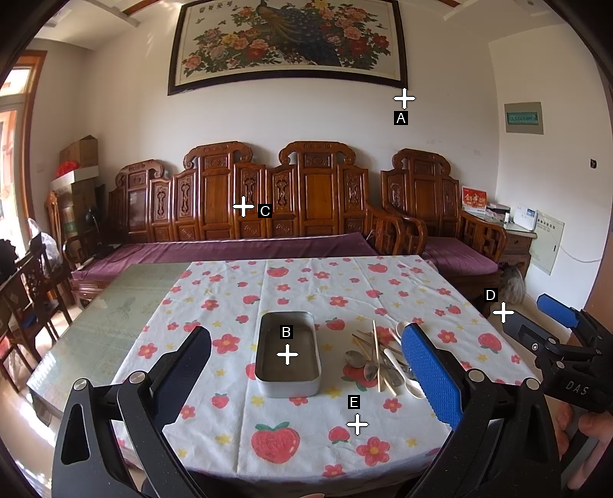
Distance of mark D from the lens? Seen from the camera, mark D lies at a depth of 1.29 m.
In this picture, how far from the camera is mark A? The distance from the camera to mark A comes out to 1.35 m.
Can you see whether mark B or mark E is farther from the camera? Of mark B and mark E, the one with the larger depth is mark B.
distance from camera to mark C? Mark C is at a depth of 1.54 m.
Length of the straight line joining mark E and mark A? From mark E to mark A it is 1.93 m.
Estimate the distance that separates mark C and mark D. A straight line from mark C to mark D would be 2.09 m long.
